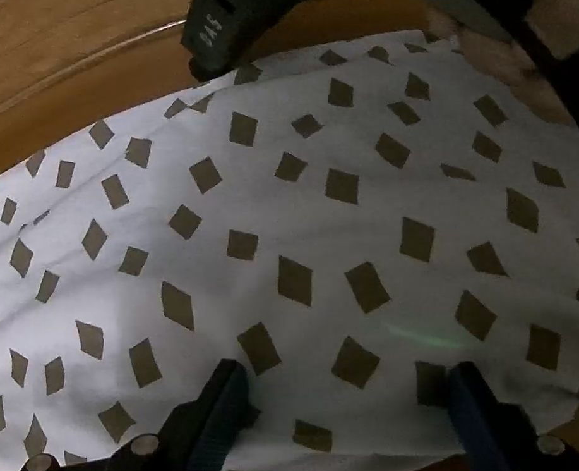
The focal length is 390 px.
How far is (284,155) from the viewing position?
0.150m

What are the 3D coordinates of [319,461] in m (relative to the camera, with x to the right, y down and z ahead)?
(0.008, 0.073, 0.111)

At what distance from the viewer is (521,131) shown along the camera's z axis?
145 millimetres

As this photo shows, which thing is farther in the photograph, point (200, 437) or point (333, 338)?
point (333, 338)

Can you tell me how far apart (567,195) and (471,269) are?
60mm

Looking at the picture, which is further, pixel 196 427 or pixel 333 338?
pixel 333 338

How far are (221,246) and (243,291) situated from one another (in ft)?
0.063

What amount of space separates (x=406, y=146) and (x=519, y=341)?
0.281 ft

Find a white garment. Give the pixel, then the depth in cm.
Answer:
[333, 236], 13.3 cm

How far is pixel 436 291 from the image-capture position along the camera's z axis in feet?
0.398

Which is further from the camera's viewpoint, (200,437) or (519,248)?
(519,248)

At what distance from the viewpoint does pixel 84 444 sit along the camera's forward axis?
0.120 meters

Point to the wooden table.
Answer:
[62,41]

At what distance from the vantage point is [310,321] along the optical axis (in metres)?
0.124

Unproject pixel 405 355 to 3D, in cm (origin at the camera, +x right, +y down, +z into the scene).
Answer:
(3.6, 3.8, 11.6)

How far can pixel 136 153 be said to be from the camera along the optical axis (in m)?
0.164

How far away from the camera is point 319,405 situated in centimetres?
11.3

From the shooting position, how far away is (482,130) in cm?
14.7

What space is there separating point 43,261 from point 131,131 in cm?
7.3
